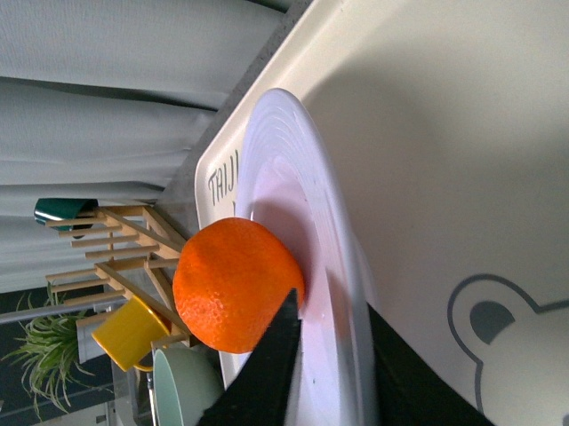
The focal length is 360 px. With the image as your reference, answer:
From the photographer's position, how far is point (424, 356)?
0.15 metres

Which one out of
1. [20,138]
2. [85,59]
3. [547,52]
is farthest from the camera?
[20,138]

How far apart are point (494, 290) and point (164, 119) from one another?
319mm

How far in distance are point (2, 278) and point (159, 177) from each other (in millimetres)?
883

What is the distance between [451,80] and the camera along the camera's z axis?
129mm

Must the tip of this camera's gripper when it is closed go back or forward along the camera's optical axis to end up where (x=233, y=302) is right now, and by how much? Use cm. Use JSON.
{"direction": "forward", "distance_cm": 5.2}

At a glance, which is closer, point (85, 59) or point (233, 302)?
point (233, 302)

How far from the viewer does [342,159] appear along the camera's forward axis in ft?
0.60

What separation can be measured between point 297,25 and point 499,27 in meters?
0.12

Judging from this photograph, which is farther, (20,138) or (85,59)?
(20,138)

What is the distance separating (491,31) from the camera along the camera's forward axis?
11.5cm

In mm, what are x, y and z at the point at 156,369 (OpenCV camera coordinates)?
(-147, 175, 404)

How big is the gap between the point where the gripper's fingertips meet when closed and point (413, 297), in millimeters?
69

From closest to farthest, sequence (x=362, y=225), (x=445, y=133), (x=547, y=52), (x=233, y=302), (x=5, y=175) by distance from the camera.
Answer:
(x=547, y=52) → (x=445, y=133) → (x=233, y=302) → (x=362, y=225) → (x=5, y=175)

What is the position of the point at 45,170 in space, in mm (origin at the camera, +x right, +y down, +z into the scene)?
(-266, -52, 391)

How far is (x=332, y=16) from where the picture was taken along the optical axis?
0.18 meters

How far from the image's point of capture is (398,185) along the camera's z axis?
15.3 cm

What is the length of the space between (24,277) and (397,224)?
129.8 cm

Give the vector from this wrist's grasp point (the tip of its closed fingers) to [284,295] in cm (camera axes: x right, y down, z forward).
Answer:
(-0.8, 1.2, 5.6)

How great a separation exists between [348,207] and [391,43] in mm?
78

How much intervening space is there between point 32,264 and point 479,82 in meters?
1.12

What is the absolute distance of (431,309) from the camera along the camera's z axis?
14.3 centimetres

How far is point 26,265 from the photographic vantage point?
92.8 cm

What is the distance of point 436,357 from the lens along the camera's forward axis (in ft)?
0.47

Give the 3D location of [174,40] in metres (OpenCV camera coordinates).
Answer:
(-0.073, -0.117, 0.232)

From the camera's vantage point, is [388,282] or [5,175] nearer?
[388,282]

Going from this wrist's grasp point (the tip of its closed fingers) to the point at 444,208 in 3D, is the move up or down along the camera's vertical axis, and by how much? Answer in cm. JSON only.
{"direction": "up", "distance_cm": 2.6}
